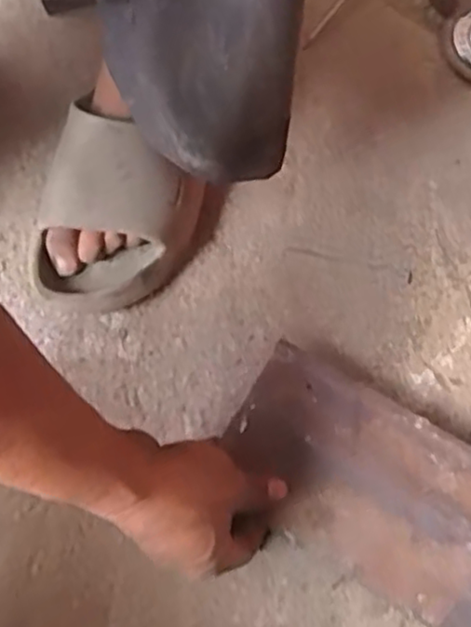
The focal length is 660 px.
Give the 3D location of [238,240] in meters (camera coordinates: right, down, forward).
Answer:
(0.003, -0.059, 0.529)

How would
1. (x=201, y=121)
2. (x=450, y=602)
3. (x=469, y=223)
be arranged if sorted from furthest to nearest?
(x=469, y=223), (x=450, y=602), (x=201, y=121)

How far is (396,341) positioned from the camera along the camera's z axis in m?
0.50

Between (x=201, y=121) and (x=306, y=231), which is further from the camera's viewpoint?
(x=306, y=231)

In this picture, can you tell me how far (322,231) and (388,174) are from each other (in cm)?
7.4

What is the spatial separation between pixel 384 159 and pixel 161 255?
0.20 meters

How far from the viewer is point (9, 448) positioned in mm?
308

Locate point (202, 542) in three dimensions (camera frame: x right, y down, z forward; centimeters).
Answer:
(-1.8, 12.8, 38.4)

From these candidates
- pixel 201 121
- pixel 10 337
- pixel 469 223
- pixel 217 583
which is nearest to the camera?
pixel 10 337

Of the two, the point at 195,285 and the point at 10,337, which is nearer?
the point at 10,337

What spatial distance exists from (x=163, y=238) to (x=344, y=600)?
0.28 meters

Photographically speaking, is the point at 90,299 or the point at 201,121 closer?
the point at 201,121

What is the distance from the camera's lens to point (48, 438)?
0.32 meters

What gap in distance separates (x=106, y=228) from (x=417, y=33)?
0.32 meters

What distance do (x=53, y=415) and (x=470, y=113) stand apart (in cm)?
41.4

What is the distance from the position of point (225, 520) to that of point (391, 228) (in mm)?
261

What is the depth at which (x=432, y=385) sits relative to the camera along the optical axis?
0.49 m

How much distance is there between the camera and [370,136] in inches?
21.30

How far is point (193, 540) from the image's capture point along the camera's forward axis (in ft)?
1.25

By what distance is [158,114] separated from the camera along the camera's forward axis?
1.376 ft

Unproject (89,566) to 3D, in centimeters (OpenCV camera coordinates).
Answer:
(-10.0, 17.4, 48.1)

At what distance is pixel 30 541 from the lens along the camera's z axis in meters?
0.49

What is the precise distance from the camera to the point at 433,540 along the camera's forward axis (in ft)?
1.44
